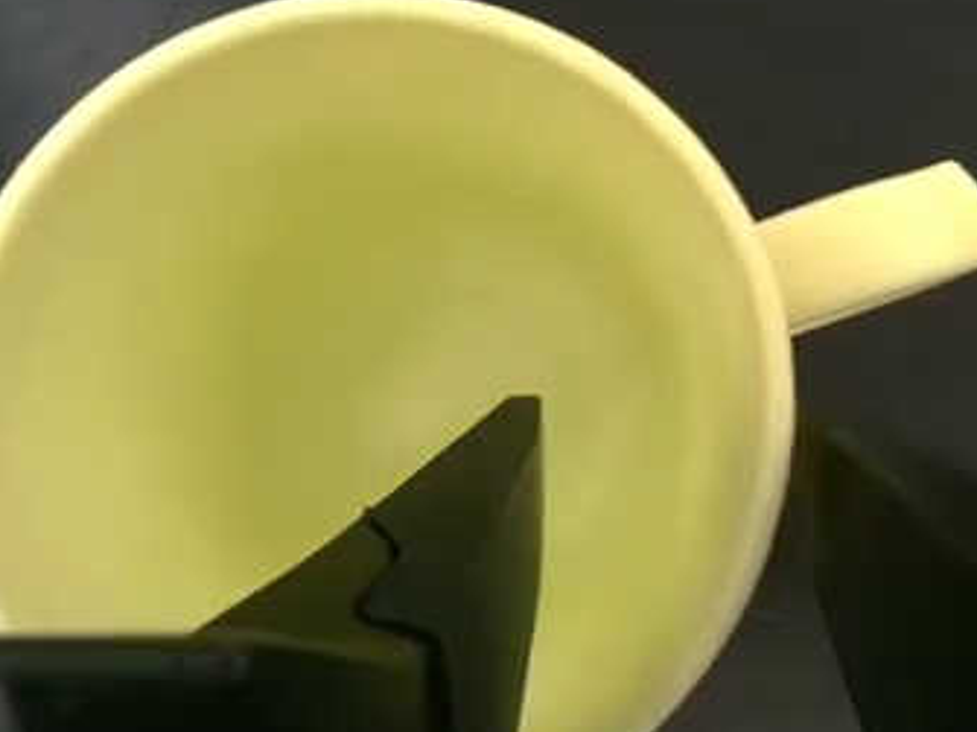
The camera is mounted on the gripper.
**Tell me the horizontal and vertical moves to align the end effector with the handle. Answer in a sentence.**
Lining the jaws up with the handle requires a translation of 3 cm right and 2 cm up.

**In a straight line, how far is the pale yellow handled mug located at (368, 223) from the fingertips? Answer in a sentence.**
The distance from the fingertips to the pale yellow handled mug is 6 cm.

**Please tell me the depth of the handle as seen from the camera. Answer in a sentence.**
The distance between the camera and the handle comes out to 12 cm.

